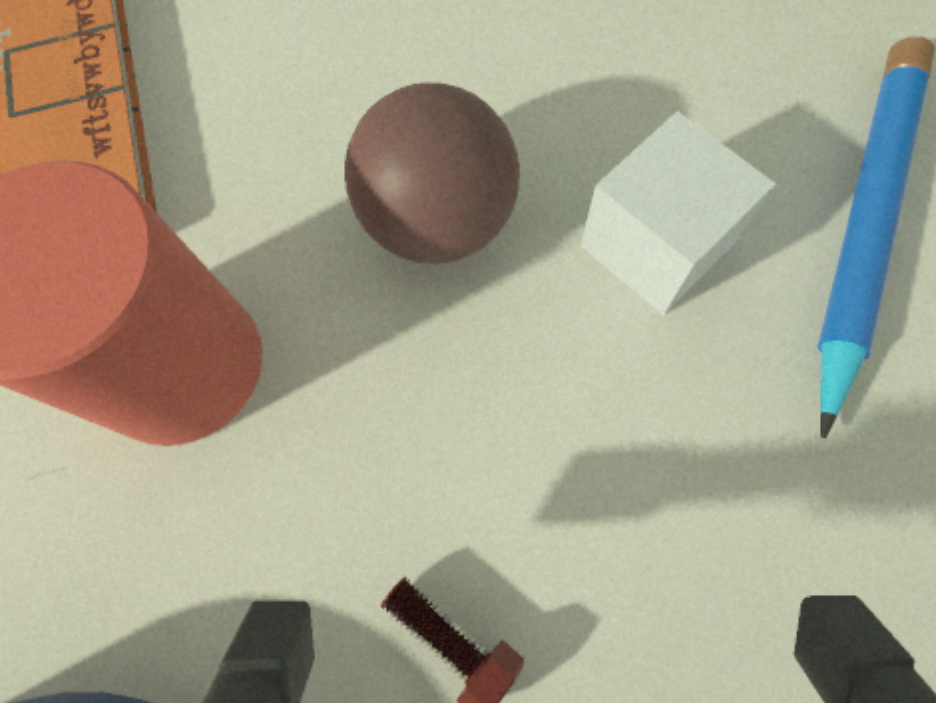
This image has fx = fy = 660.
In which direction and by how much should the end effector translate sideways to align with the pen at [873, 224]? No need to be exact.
I'd say 0.08 m right.

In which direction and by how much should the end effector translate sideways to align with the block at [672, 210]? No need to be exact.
I'd say 0.03 m right.

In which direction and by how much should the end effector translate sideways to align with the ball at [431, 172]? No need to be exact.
I'd say 0.02 m left.

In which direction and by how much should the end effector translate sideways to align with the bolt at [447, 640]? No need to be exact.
I'd say 0.02 m left.

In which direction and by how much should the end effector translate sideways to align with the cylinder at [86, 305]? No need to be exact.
I'd say 0.07 m left.

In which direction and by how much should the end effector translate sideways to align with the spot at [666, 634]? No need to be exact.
I'd say 0.03 m right.

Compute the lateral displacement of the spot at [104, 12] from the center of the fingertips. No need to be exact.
Just about 0.12 m left.

